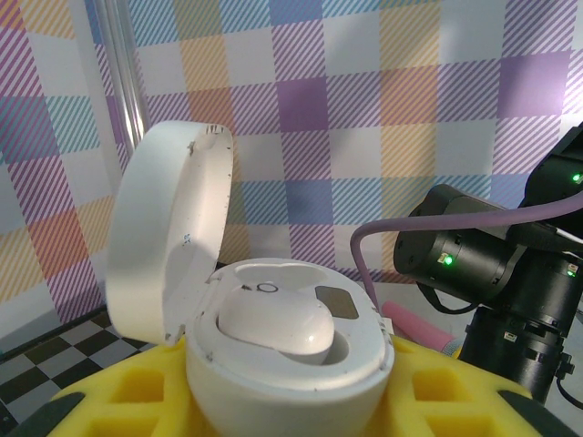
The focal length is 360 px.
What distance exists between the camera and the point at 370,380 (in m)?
0.055

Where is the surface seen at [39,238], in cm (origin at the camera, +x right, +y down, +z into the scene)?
(-36.9, 2.8, 53.0)

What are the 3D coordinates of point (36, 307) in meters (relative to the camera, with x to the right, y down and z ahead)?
(-0.369, 0.130, 0.523)

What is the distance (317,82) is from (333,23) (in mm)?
93

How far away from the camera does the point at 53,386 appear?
36.7 centimetres

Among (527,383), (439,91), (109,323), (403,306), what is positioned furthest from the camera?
(439,91)

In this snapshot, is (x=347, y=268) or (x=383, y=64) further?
(x=347, y=268)

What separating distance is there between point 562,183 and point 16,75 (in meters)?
0.646

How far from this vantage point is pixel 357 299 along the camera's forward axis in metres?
0.081

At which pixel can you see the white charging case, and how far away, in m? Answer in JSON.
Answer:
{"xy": [291, 373], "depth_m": 0.052}

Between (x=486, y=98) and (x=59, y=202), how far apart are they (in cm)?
69.0

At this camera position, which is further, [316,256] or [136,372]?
[316,256]

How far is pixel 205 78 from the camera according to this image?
65.6 cm

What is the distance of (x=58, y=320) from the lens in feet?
1.834

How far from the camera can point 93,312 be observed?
50.3 cm

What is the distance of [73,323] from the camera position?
478mm

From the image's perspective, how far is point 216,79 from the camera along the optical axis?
65.2 cm

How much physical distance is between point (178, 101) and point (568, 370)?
26.80 inches
